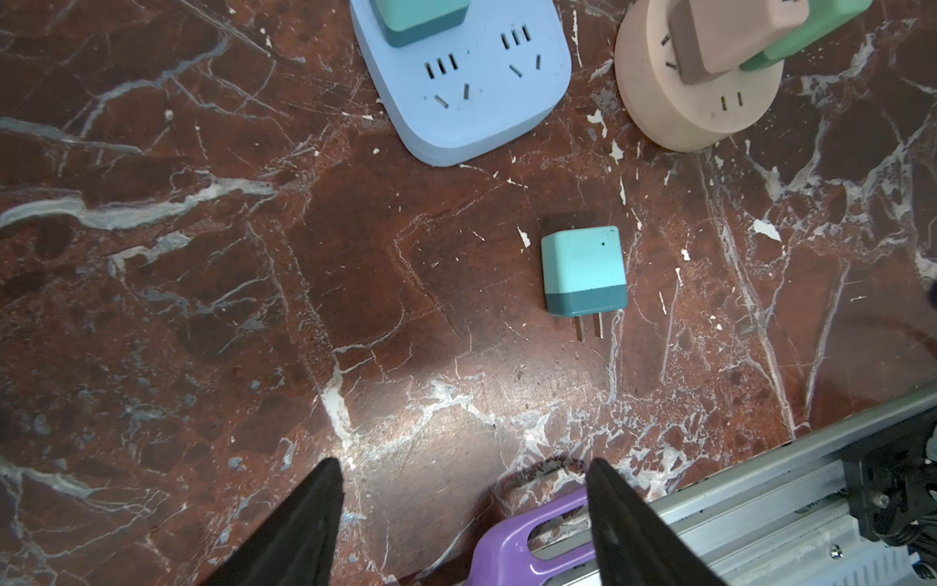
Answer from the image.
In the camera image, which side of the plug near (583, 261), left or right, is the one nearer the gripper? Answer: Left.
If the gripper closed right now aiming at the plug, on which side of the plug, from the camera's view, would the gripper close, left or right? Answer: Left.
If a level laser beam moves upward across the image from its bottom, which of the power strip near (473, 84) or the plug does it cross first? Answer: The plug.
